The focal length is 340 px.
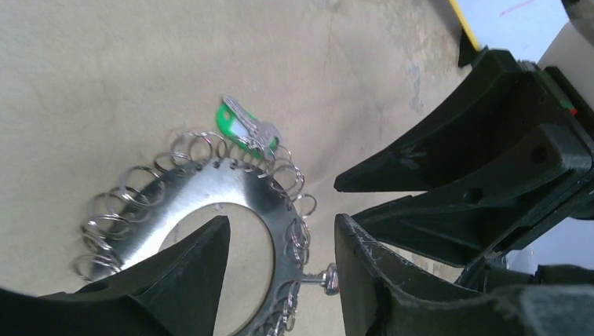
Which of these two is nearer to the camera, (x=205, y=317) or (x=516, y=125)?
(x=205, y=317)

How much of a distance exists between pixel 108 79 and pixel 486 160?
0.672 ft

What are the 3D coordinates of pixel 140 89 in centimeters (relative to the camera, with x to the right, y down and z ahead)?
(-8.2, -4.1, 17.6)

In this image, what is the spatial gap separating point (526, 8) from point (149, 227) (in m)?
0.49

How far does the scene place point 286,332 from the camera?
0.24 m

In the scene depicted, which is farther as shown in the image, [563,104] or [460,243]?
[460,243]

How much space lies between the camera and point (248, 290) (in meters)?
0.22

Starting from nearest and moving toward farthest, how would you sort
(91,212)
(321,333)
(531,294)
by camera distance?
(531,294)
(91,212)
(321,333)

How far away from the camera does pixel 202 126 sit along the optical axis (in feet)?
0.66

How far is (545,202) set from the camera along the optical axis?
5.89 inches

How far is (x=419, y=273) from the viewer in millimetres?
83

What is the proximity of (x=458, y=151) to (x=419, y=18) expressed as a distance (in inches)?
9.96

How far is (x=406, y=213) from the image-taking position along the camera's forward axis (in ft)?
0.60

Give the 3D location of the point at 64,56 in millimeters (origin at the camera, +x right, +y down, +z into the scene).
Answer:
(-106, -51, 153)

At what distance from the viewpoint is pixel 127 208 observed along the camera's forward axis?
17.1 cm

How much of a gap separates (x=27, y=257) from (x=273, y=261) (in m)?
0.14

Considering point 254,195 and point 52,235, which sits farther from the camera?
point 254,195

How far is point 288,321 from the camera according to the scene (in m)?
0.24

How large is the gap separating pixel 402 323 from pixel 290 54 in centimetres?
22.4

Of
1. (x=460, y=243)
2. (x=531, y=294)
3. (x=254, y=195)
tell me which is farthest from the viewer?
(x=254, y=195)

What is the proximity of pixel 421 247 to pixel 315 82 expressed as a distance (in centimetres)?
14.5

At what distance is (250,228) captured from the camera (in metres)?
0.22

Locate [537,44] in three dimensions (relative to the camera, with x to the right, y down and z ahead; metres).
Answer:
(0.335, -0.172, 0.461)
